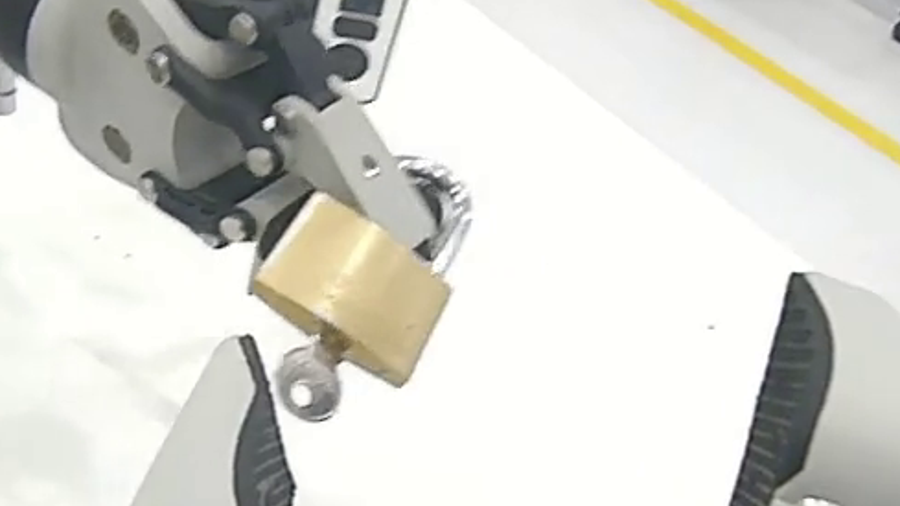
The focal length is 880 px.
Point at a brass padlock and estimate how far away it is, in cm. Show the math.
Location: (341, 276)
Edge pixels: (283, 234), (425, 344)
Size in the image = sqrt((425 - 283)^2 + (344 - 234)^2) = 180 px
Physical size ≈ 4.5 cm
Distance from the camera = focal length * physical size / size in the image = 880 * 4.5 / 180 = 22.0 cm
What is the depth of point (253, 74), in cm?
22.9
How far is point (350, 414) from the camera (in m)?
0.405
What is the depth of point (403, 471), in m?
0.385
